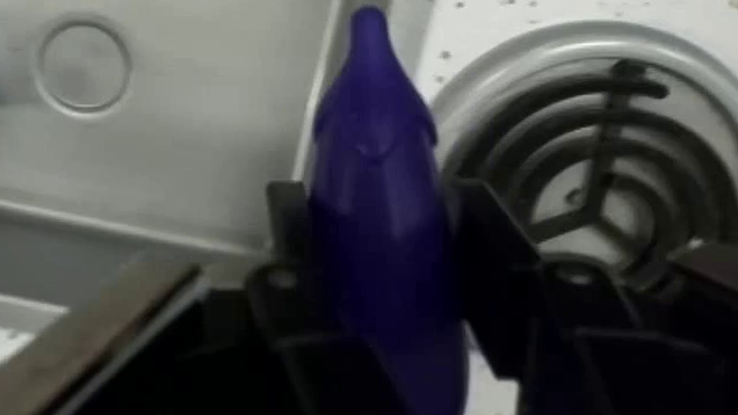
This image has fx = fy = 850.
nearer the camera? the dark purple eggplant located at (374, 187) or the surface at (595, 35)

The dark purple eggplant located at (374, 187), by the look of it.

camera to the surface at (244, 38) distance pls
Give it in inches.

I'd estimate 14.4 inches.

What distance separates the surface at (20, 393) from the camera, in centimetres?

About 9.4 centimetres from the camera.

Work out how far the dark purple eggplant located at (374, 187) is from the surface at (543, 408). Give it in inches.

Just about 1.8 inches.

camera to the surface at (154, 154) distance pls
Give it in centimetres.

The surface at (154, 154) sits about 37.9 centimetres away.

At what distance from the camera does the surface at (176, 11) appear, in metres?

Depth: 0.359 metres.

